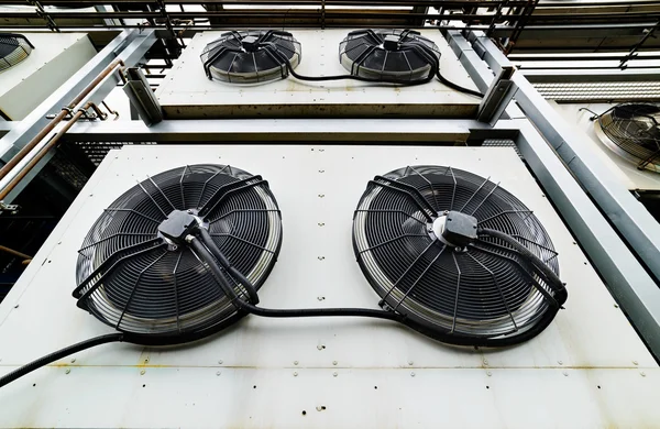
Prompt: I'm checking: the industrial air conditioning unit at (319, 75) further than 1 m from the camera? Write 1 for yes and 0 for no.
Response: 1

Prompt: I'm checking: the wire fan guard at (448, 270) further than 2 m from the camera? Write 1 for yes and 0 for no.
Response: 0

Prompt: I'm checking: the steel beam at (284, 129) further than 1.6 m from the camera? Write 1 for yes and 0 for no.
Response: 1

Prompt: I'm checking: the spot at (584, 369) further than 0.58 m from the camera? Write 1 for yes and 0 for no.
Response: 1

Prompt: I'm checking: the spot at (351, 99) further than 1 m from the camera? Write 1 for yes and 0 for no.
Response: 1

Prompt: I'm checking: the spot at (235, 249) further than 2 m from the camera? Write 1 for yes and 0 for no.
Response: 0

